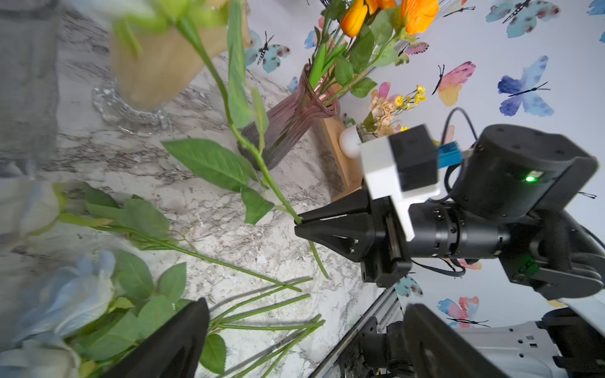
Prompt: If the frame were rotated by one half-turn, where would the tulip @ x=351, y=22 sit relative to the broad green leaf @ x=213, y=357, left or right?
Response: Left.

Prompt: If you scatter-plot the objects' pixel coordinates on matplotlib's default y-up axes without inverting them, which of the purple vase @ x=295, y=114 or the broad green leaf @ x=213, y=357 is plotted higher?
Response: The broad green leaf.

Prompt: Which way do you tap the tulip @ x=351, y=22, right or left in this view, to open the gap between it and the broad green leaf @ x=213, y=357?
Response: Right.

